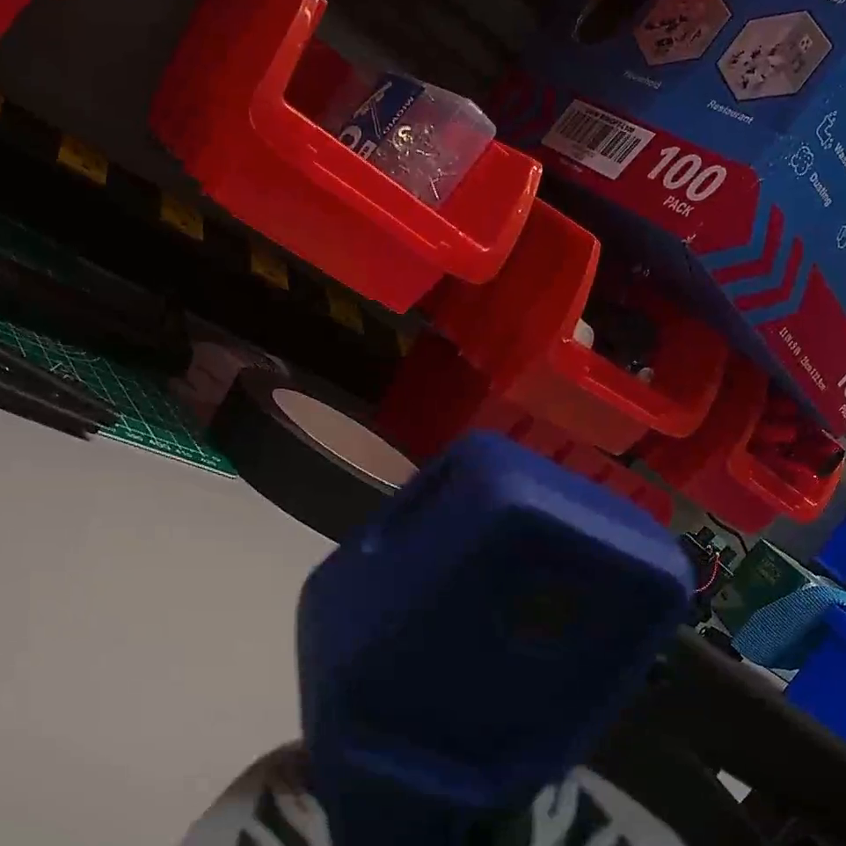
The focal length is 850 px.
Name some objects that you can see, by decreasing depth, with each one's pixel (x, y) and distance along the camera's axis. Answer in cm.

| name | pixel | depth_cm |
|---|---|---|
| red plastic bin | [718, 468] | 41.9 |
| red plastic bin | [514, 333] | 34.2 |
| black tape roll | [300, 448] | 30.8 |

